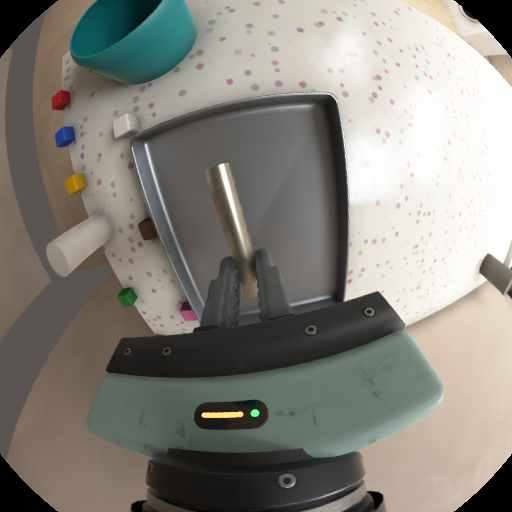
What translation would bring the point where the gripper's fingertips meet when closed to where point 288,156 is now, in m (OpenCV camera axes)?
(0.040, -0.106, 0.024)

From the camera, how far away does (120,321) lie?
21.80 inches

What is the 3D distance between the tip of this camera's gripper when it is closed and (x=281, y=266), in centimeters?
9.5

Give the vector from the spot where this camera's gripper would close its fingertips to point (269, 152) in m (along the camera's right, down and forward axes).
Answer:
(0.020, -0.108, 0.022)

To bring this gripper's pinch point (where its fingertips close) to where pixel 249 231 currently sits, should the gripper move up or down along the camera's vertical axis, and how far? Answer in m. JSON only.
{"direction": "up", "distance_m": 0.033}

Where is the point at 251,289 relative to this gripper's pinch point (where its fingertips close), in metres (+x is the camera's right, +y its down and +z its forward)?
(0.004, 0.019, -0.006)

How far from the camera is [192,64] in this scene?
12.3 centimetres

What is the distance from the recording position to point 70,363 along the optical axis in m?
0.375

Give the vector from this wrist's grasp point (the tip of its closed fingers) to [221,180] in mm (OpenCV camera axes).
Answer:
(-13, -49, -48)

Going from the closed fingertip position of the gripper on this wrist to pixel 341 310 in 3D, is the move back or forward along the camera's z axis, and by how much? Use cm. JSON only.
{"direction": "back", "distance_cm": 9.3}

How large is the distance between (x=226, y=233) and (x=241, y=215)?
0.60 inches

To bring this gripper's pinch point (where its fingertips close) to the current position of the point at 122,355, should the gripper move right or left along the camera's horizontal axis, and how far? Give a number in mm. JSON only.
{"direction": "left", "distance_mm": 47}

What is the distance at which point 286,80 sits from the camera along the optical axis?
13.8 cm

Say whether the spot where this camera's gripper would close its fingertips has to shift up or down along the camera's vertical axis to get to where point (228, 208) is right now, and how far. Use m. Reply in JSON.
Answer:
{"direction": "up", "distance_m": 0.034}

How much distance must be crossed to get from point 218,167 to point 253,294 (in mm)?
95

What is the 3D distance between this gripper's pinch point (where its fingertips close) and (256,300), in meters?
0.125

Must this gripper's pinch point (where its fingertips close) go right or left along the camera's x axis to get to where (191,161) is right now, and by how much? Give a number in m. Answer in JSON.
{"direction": "left", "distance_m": 0.058}

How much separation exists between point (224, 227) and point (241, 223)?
1.1 cm

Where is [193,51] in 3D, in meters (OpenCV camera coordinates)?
(-0.065, -0.212, 0.114)

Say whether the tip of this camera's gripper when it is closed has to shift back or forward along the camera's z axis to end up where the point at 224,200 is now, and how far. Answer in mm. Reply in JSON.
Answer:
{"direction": "back", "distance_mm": 42}
